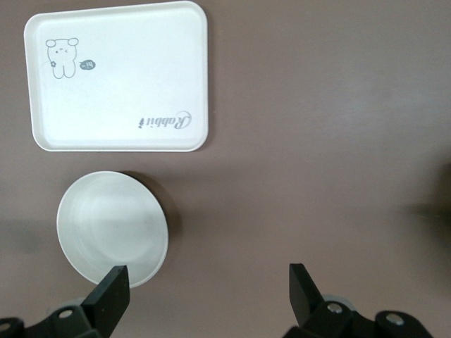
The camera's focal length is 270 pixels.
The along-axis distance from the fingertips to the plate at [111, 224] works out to 29.5 cm.
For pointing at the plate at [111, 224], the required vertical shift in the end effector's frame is down.
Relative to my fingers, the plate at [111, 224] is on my left.
